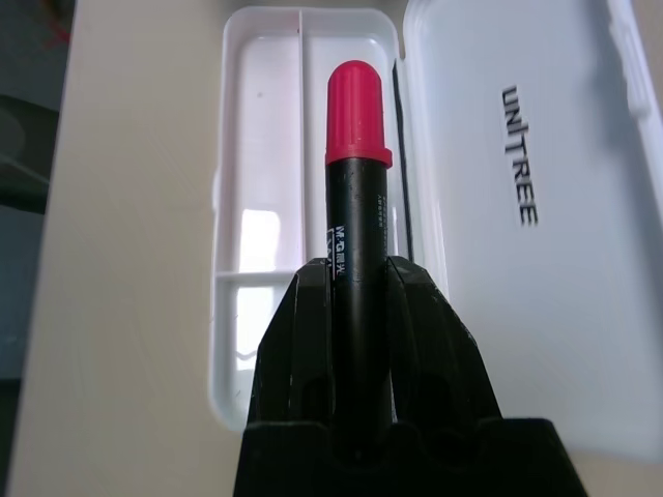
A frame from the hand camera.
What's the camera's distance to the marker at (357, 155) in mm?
The marker at (357, 155) sits about 121 millimetres away.

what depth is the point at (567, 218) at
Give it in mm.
Estimated at 123 millimetres.

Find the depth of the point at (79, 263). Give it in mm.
About 176 millimetres from the camera.

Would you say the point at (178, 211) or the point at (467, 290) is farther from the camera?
The point at (178, 211) sits farther back.

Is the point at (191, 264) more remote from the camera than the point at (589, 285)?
yep

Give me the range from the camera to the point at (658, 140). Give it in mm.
It's 100 millimetres away.

